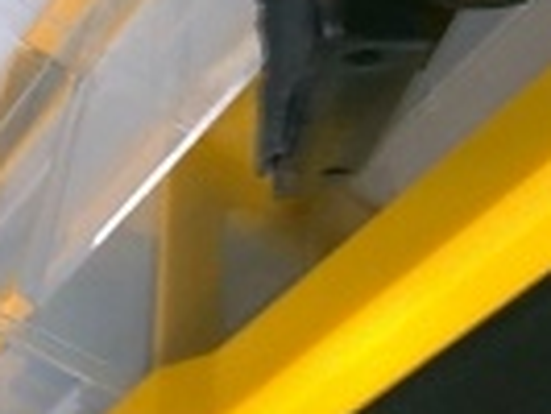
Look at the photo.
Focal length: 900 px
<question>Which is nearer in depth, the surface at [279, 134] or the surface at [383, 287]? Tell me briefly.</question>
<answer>The surface at [279, 134] is closer.</answer>
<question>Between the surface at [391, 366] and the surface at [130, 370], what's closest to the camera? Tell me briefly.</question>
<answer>The surface at [391, 366] is in front.</answer>
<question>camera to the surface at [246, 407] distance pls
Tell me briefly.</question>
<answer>About 0.130 m from the camera.</answer>
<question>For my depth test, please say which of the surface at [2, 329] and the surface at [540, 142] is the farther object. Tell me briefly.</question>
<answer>I think the surface at [2, 329].</answer>
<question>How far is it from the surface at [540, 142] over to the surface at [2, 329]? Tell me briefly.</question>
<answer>I'd say 0.089 m.</answer>
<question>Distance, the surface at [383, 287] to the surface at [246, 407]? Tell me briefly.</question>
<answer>Estimated: 0.028 m.</answer>
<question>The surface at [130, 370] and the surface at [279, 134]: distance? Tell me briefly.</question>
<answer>~0.078 m</answer>
